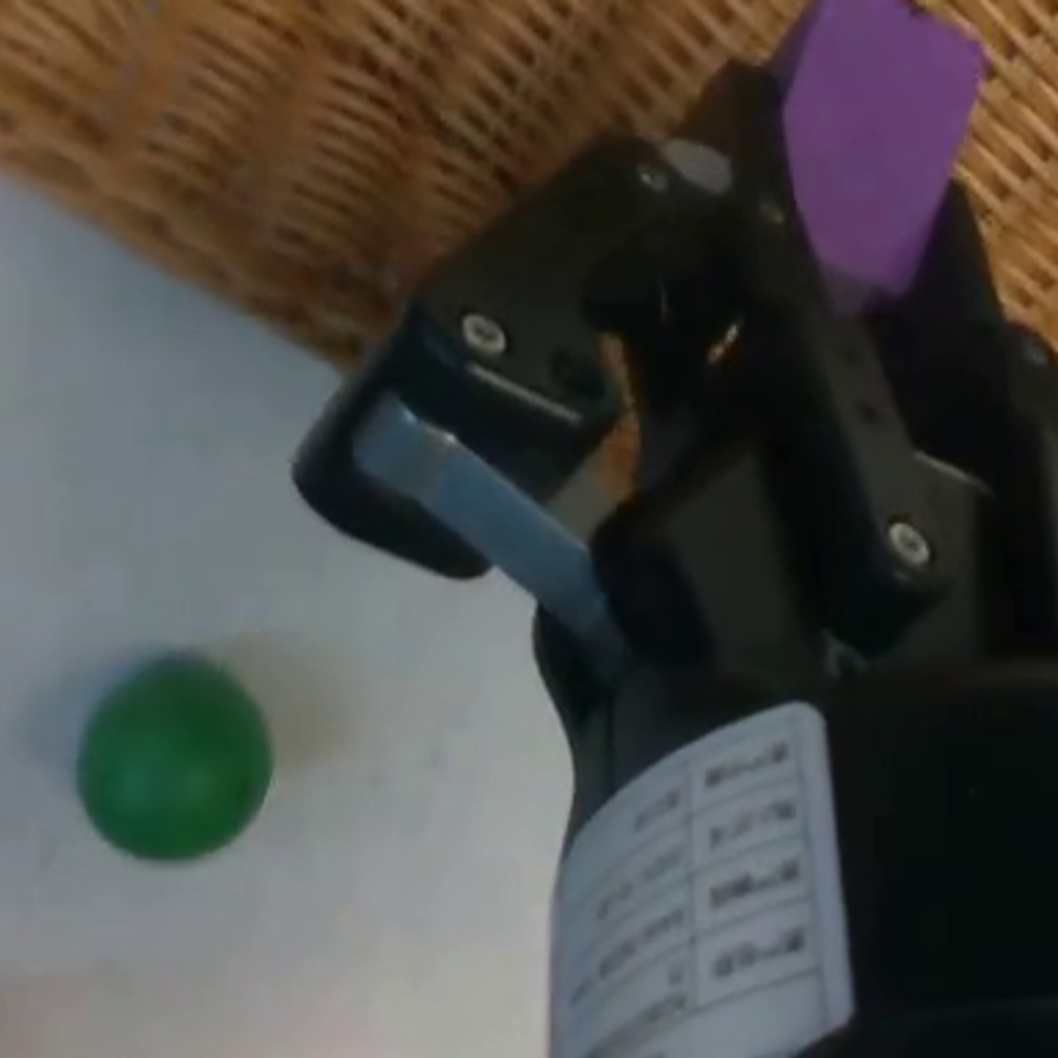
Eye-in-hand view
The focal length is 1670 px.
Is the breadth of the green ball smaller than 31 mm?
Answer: no
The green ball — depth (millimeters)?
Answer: 379 mm
